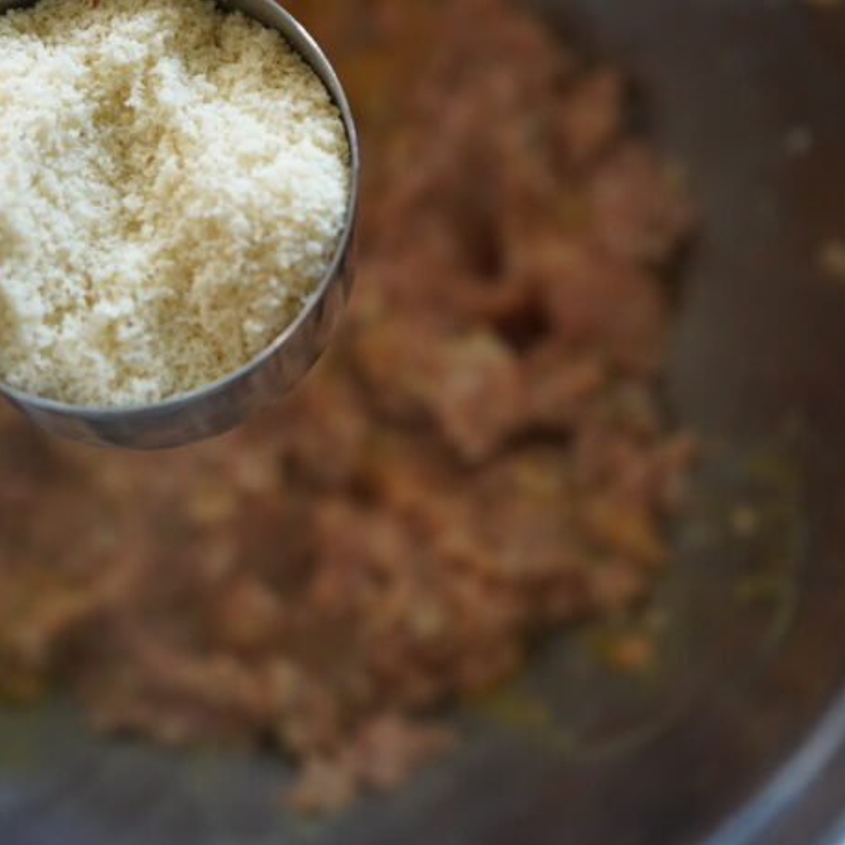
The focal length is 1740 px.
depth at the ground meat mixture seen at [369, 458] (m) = 0.303
